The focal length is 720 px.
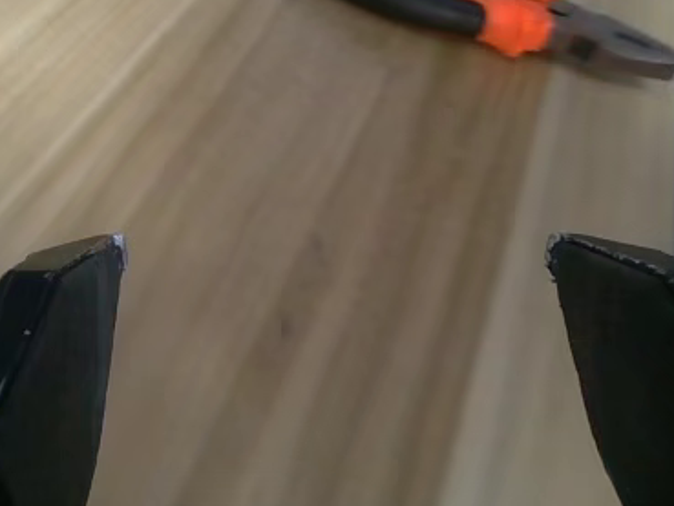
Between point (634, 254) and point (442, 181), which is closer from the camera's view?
point (634, 254)

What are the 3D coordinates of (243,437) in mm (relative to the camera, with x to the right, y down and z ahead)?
(-24, 46, 184)

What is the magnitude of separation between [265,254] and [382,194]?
0.047 metres

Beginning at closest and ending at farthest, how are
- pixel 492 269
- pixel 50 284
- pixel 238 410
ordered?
1. pixel 50 284
2. pixel 238 410
3. pixel 492 269

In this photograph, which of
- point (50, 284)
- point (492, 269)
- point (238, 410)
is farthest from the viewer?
point (492, 269)

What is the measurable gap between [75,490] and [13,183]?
15.0 cm

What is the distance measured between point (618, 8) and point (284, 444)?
0.864 ft

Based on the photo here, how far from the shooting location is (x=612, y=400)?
0.090m

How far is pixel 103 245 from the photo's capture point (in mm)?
98

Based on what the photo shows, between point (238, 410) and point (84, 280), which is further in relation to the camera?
point (238, 410)

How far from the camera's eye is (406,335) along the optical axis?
0.211 m

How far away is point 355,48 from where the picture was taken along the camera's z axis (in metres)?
0.275

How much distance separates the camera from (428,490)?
0.189 m

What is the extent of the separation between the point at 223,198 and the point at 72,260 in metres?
0.138

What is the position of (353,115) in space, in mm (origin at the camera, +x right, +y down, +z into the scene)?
(5, -49, 254)

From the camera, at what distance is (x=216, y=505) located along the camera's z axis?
17.4 centimetres

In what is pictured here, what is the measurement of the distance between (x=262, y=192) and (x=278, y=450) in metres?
0.081

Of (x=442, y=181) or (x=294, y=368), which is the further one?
(x=442, y=181)

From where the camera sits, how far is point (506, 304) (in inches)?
8.92

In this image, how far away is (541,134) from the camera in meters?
0.273

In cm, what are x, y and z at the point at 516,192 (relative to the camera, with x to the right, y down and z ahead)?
(6.1, -2.1, 25.3)

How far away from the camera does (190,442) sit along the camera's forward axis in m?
0.180

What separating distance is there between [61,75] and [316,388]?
134mm
